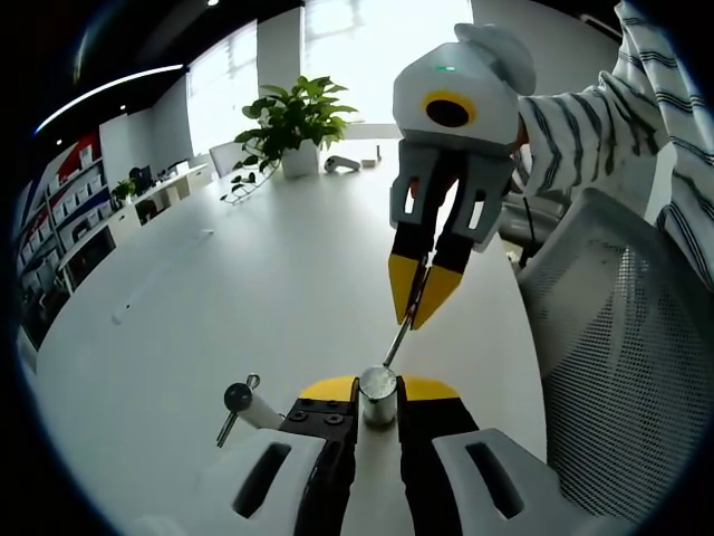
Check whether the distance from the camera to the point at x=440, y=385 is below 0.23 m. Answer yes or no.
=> Yes.
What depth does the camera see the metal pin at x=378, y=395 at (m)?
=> Estimated at 0.108 m.
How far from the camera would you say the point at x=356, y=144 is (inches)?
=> 52.8 in from the camera.
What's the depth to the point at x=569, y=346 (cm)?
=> Its depth is about 18.1 cm.
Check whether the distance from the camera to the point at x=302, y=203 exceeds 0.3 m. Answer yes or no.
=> Yes.
